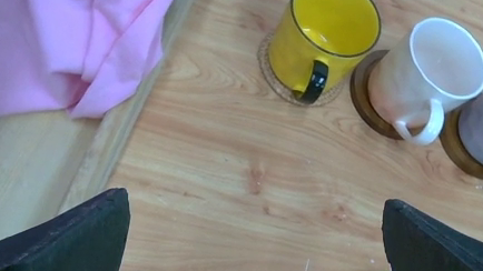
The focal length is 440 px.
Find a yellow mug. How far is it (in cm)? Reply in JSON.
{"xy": [329, 26], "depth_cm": 45.6}
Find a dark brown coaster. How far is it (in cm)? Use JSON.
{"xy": [453, 147], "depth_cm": 48.6}
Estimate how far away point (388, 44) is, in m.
0.52
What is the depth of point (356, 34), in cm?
43.0
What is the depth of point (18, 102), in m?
0.35
